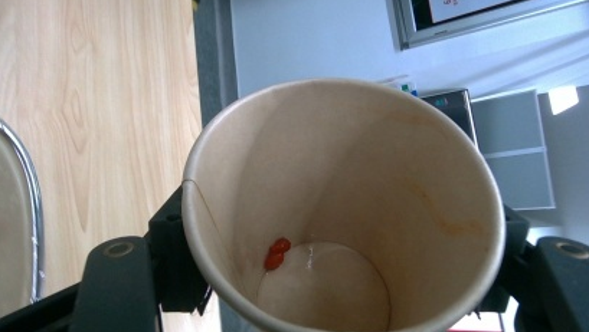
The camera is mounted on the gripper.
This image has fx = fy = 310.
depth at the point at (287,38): 1.527 metres
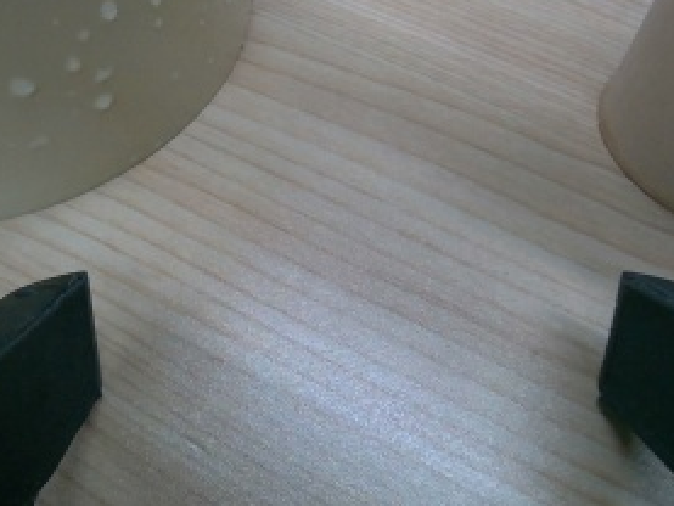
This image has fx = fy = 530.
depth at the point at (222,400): 0.097 metres
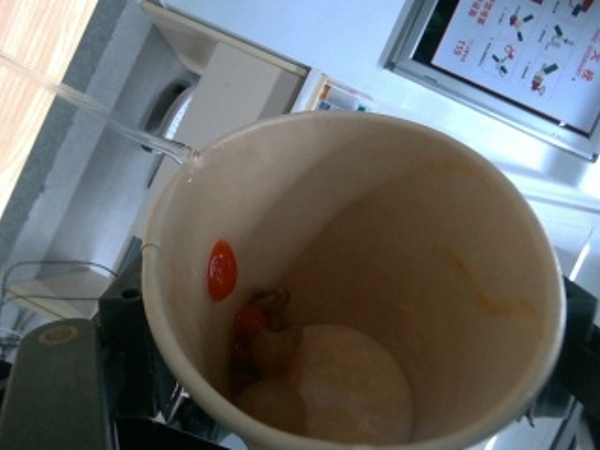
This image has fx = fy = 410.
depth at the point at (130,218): 2.108 metres
